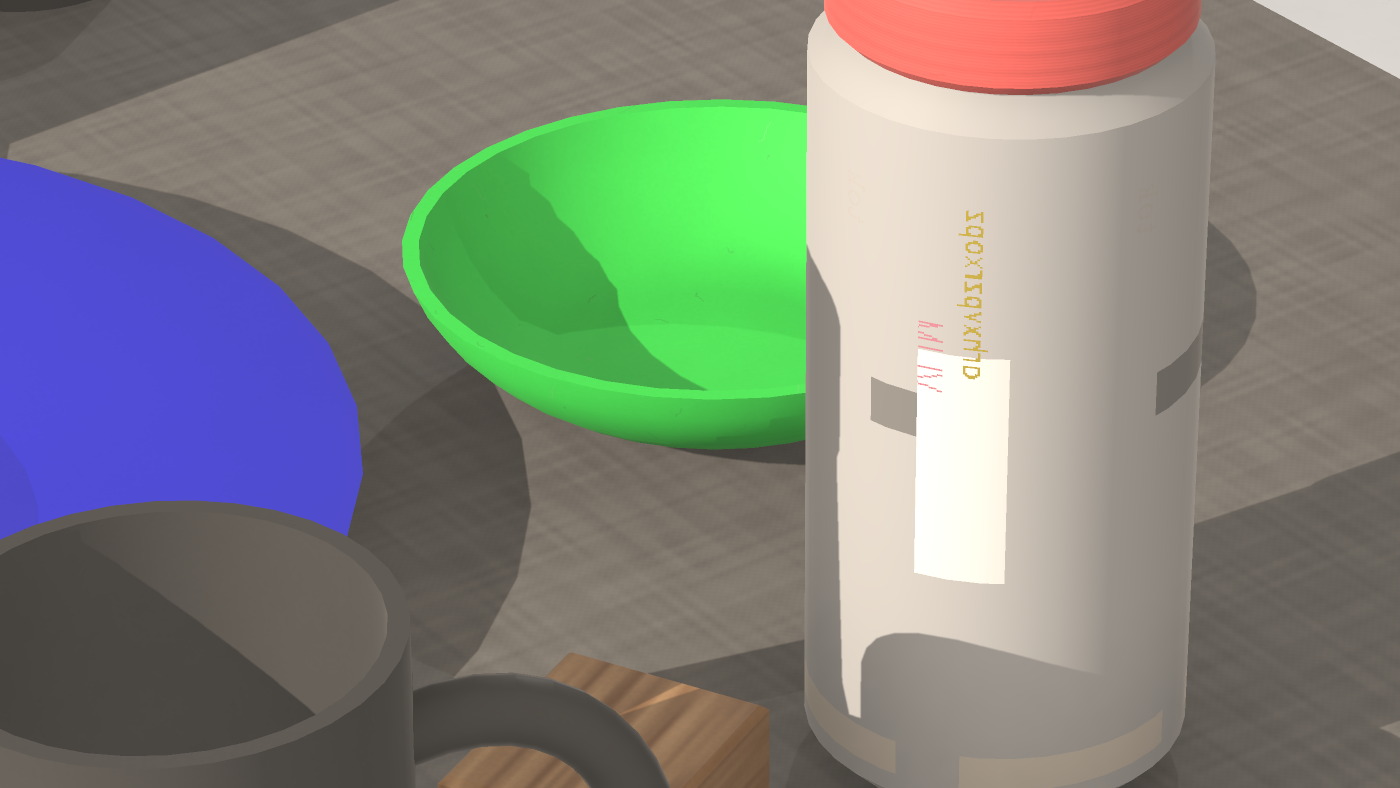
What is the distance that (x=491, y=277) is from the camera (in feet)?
3.21

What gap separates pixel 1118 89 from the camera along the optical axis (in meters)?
0.79

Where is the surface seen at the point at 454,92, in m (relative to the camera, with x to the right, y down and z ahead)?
(-0.049, -0.060, 1.070)

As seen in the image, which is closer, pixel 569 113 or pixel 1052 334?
pixel 1052 334

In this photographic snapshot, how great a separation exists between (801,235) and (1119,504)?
7.57 inches

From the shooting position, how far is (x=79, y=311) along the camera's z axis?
969 millimetres

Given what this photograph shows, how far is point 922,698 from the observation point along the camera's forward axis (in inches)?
32.81

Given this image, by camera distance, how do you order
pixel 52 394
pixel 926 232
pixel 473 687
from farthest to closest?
pixel 52 394, pixel 926 232, pixel 473 687

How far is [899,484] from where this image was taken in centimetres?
81.7

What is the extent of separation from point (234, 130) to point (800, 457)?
0.549 feet

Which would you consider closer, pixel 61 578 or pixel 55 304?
pixel 61 578

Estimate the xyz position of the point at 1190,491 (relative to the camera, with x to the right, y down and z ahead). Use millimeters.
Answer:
(76, 15, 836)

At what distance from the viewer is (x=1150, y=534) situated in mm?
826

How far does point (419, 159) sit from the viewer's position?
104.5 cm

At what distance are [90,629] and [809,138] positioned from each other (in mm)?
137

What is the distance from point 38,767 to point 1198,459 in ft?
1.00

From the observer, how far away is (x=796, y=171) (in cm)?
100.4
